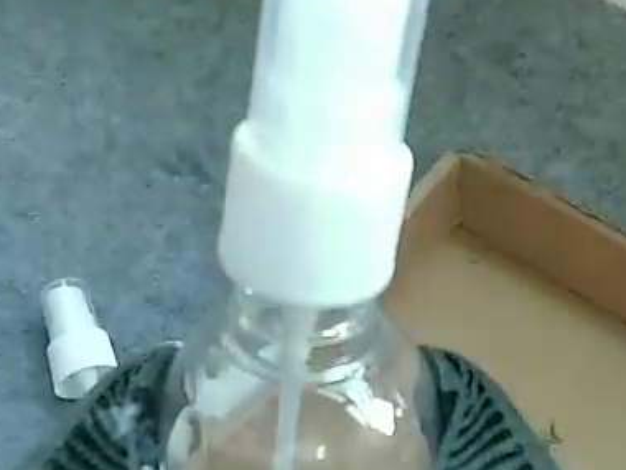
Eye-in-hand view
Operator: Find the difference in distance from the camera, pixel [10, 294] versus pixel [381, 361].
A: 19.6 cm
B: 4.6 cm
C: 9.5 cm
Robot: A
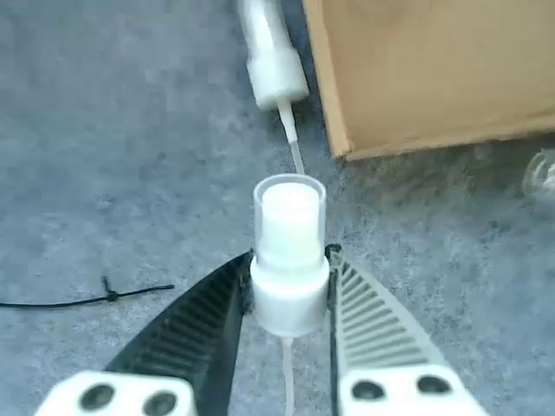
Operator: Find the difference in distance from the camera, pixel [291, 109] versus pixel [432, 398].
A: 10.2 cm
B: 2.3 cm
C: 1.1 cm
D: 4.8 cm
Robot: A
